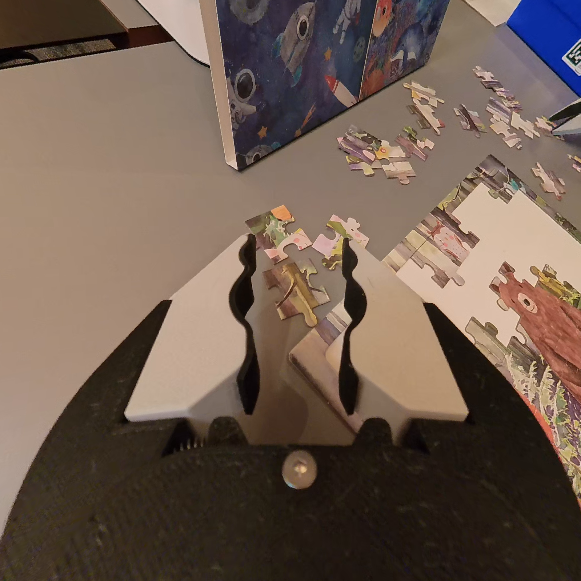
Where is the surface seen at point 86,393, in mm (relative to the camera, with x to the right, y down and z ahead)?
(-46, 23, 70)

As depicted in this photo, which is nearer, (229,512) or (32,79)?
(229,512)

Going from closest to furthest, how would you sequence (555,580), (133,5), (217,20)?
1. (555,580)
2. (217,20)
3. (133,5)

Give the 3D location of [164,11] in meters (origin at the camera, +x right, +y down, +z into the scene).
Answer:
(-0.106, -0.237, 0.237)

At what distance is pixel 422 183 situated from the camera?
0.242 metres

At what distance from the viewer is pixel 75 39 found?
20.6 cm

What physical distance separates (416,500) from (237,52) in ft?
0.615

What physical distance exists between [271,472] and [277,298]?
12.4cm

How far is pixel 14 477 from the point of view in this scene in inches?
4.81

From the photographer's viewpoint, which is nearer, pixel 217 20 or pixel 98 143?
pixel 217 20

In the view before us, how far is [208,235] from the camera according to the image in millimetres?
177

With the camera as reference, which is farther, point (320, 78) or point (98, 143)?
point (320, 78)

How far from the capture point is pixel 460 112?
0.982 feet

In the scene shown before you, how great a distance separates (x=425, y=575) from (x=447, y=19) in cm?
59.1

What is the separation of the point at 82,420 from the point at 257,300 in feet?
0.360

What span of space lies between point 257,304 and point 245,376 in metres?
0.096

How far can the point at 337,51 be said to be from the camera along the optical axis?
0.198 m

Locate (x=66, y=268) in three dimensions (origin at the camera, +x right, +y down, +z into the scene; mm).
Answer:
(-111, -12, 152)

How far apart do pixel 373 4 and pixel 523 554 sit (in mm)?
293

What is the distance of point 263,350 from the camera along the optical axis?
0.161 meters

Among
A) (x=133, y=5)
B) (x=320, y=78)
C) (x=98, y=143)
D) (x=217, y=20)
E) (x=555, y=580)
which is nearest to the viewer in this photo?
(x=555, y=580)

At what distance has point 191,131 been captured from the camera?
201mm

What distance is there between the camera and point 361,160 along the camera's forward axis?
231 mm
